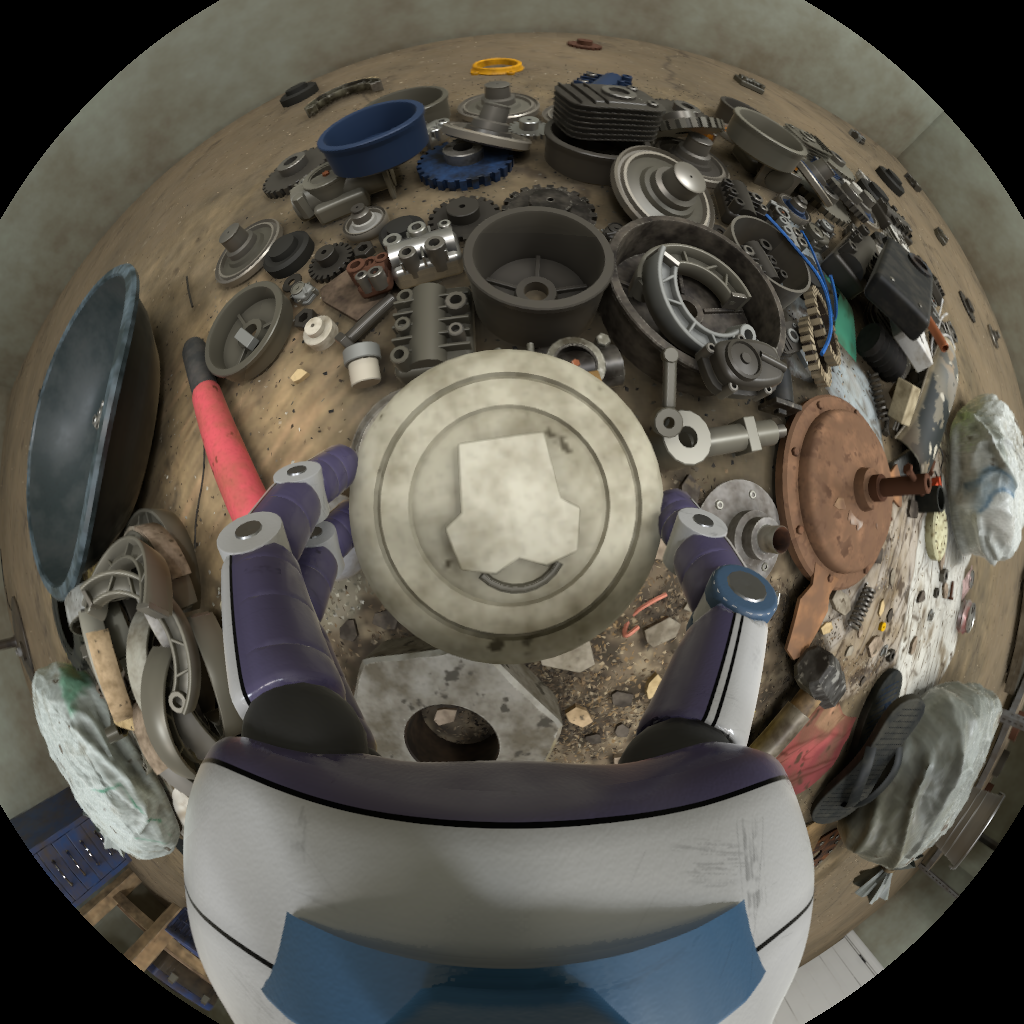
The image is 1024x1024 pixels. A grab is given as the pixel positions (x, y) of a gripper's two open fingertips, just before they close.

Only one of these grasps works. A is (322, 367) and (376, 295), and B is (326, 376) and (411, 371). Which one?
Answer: B

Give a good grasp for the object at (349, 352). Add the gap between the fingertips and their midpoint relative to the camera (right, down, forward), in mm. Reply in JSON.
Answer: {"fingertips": [[345, 396], [396, 344]], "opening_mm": 58, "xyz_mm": [-111, -112, 249]}

